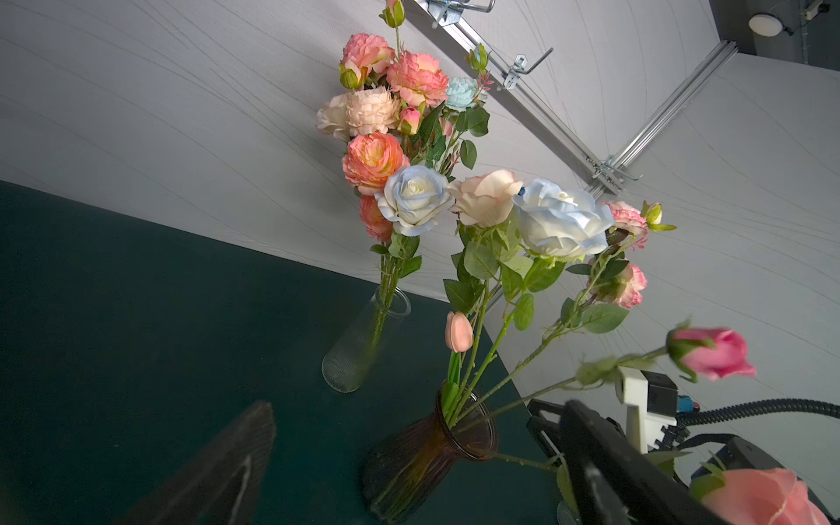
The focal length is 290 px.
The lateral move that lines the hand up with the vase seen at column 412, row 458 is four millimetres left.
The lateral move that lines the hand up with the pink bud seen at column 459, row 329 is fifty-two millimetres right.
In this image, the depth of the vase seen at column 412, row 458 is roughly three hundred eighty-four millimetres.
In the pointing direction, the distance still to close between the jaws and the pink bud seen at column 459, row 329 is two hundred thirteen millimetres.
